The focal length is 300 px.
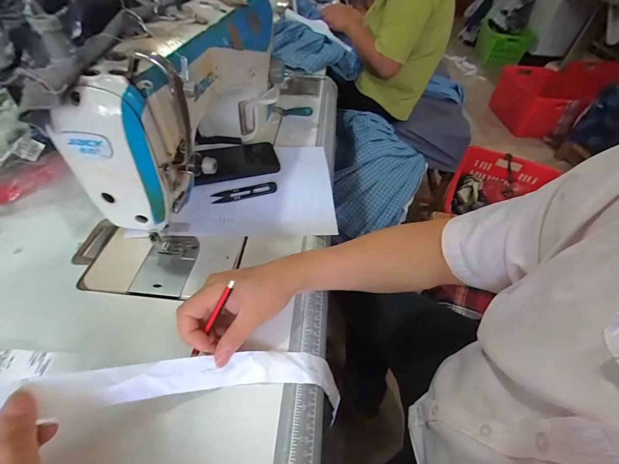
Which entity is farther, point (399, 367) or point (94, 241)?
point (399, 367)

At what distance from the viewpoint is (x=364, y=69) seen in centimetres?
103.0

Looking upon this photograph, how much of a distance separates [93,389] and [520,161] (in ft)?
5.769

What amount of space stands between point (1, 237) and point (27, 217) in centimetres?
3.9

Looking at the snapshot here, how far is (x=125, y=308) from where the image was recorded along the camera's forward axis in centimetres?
34.8

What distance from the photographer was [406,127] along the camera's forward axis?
122.7cm

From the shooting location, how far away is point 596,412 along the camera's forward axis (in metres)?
0.170

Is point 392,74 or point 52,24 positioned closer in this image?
point 52,24

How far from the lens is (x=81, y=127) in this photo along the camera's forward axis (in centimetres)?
23.5

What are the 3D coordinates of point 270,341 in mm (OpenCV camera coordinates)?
(-42, 118, 322)

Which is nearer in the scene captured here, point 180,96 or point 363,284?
point 180,96

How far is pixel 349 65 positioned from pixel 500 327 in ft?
3.295

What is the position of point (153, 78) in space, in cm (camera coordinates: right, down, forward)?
(-13.2, -13.0, 25.2)

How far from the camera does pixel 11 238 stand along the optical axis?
39.5cm

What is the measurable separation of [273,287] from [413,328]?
41.8cm

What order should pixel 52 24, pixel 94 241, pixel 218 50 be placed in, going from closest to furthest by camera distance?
pixel 52 24
pixel 218 50
pixel 94 241

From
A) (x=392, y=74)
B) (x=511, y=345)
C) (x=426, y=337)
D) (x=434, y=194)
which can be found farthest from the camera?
(x=434, y=194)

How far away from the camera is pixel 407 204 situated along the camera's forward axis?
864 millimetres

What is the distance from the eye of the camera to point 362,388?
0.810 meters

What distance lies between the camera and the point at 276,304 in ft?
1.001

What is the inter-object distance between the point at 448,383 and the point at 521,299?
164mm

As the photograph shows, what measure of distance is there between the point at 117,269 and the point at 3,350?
0.399 ft

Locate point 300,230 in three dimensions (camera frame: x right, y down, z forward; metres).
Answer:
(-0.014, -0.002, 0.436)
